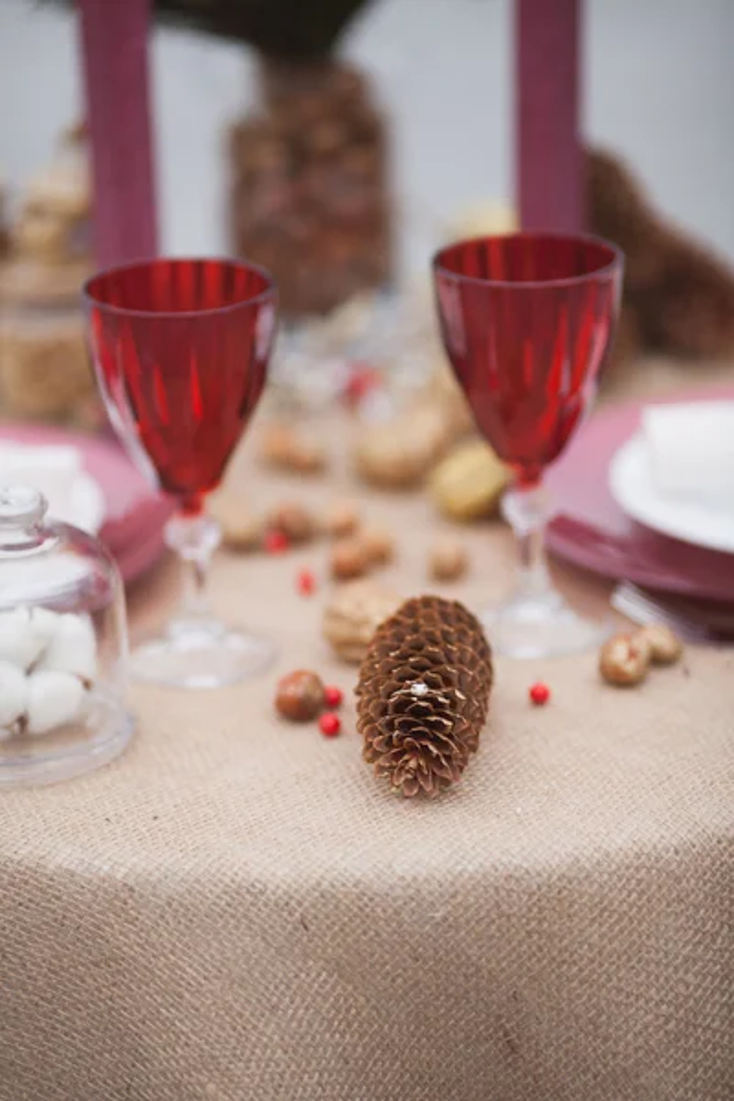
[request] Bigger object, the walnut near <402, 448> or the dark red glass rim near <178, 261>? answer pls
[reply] The dark red glass rim.
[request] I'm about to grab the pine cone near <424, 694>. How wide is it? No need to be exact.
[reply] 0.05 metres.
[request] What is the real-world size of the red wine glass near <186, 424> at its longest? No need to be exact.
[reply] 0.17 metres.
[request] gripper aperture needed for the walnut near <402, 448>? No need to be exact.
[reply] 0.03 metres.
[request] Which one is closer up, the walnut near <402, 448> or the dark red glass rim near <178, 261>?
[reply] The dark red glass rim.
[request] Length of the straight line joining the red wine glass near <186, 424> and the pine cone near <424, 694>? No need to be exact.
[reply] 0.15 metres.
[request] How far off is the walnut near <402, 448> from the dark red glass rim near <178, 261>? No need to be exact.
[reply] 0.21 metres.
